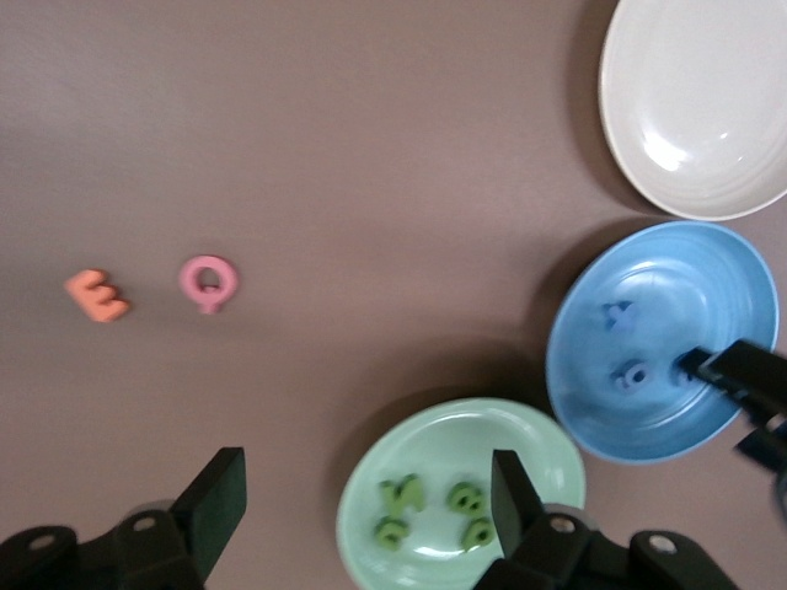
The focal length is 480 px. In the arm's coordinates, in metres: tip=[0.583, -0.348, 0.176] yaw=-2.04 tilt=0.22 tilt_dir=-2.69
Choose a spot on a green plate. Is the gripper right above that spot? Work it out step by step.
Green plate: pixel (444, 445)
Going straight down, the gripper lands at: (336, 330)
Offset right in the picture ≈ 0.081 m
Offset up in the picture ≈ -0.099 m
Picture right, in the arm's axes = (cos(yaw), sin(yaw)) = (cos(-2.04), sin(-2.04)) = (-0.452, -0.892)
Picture up, in the arm's axes = (-sin(yaw), cos(yaw)) = (0.892, -0.452)
Move = offset right · picture right + offset up · picture up = 0.081 · (-0.452, -0.892) + (-0.099) · (0.892, -0.452) = (-0.125, -0.028) m
Target = tip + move = (0.583, -0.348) + (-0.125, -0.028) = (0.458, -0.376) m
Distance to move = √((-0.125)² + (-0.028)²) = 0.128 m
Lined up (within 0.02 m)? 0.128 ≥ 0.02, so no
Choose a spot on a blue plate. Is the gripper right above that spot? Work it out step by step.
Blue plate: pixel (684, 285)
Going straight down, the gripper lands at: (336, 330)
Offset right in the picture ≈ 0.278 m
Offset up in the picture ≈ 0.020 m
Picture right, in the arm's axes = (cos(yaw), sin(yaw)) = (cos(-2.04), sin(-2.04)) = (-0.452, -0.892)
Picture up, in the arm's axes = (-sin(yaw), cos(yaw)) = (0.892, -0.452)
Move = offset right · picture right + offset up · picture up = 0.278 · (-0.452, -0.892) + 0.020 · (0.892, -0.452) = (-0.108, -0.257) m
Target = tip + move = (0.583, -0.348) + (-0.108, -0.257) = (0.475, -0.605) m
Distance to move = √((-0.108)² + (-0.257)²) = 0.279 m
Lined up (within 0.02 m)? 0.279 ≥ 0.02, so no
